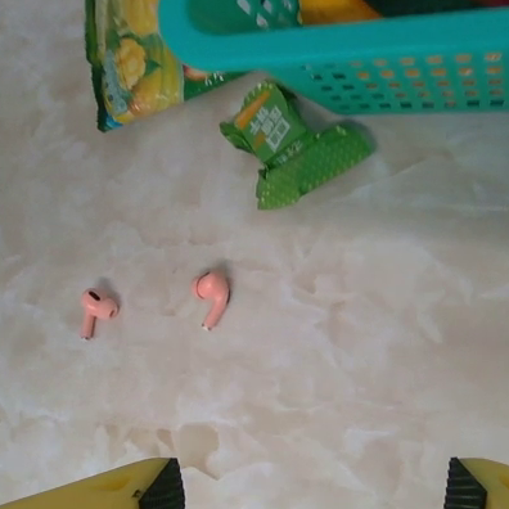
To line the hand up with the green-and-yellow snack packet seen at (126, 43), how far left or right, and how far up or down? No need to be exact. Write numbers in words.
One hundred sixteen millimetres left; seventy-six millimetres up
Suppose you drive the end effector forward by 300 millimetres. Would you still come up short of the smaller green packet seen at (293, 152)? (Y/N)
N
From the end effector's own viewpoint, up or down to point at the smaller green packet seen at (293, 152)?
Up
Distance the end effector must still advance to draw even with the green-and-yellow snack packet seen at (126, 43)? No need to be exact. Write numbers in words.
Two hundred eighty-four millimetres
How far sideways must you move the gripper to be aligned with the smaller green packet seen at (293, 152)? No need to be exact. Write numbers in words.
Ten millimetres left
